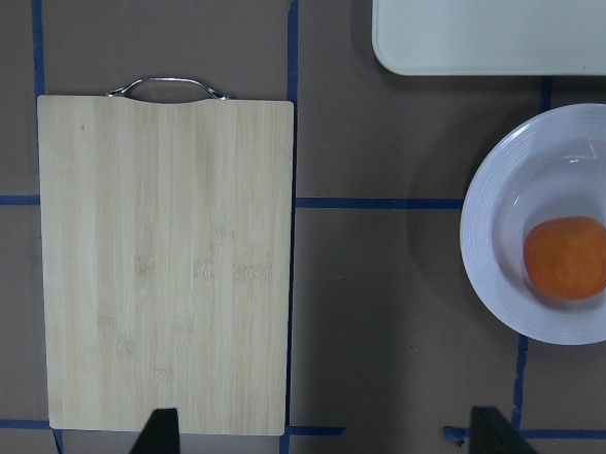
Query: If I wanted my jaws lined up with the plate at (546,172), how far would I slide sideways?
A) 23.6 cm right
B) 23.6 cm left
Result: A)
Query: Along the approach direction, how far is the orange past the fingertips?
A) 15.3 cm
B) 26.0 cm
C) 44.0 cm
D) 74.6 cm
Result: B)
Query: What planar move lines the claw up with the orange, no forward motion?
A) 23.0 cm left / 2.8 cm up
B) 23.0 cm right / 2.8 cm down
C) 23.0 cm right / 2.8 cm up
D) 23.0 cm left / 2.8 cm down
Result: C)
Query: Up or down in the image to point at the plate at (546,172)?
A) down
B) up
Result: B)
